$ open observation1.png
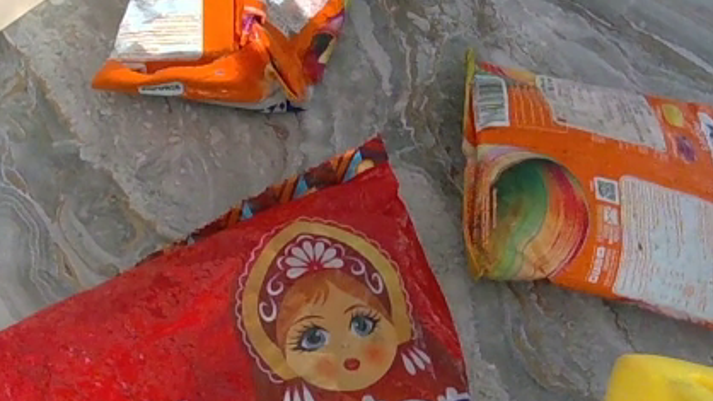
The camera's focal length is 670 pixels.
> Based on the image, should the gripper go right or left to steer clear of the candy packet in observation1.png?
left
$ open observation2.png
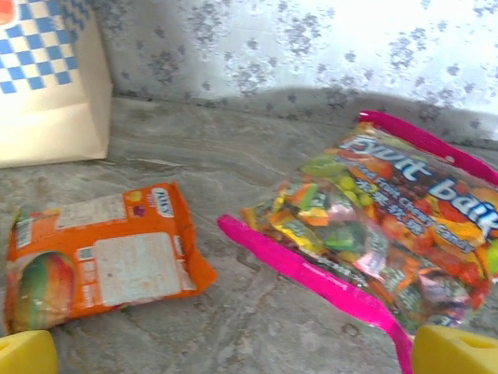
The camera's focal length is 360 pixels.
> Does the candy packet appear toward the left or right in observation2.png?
left
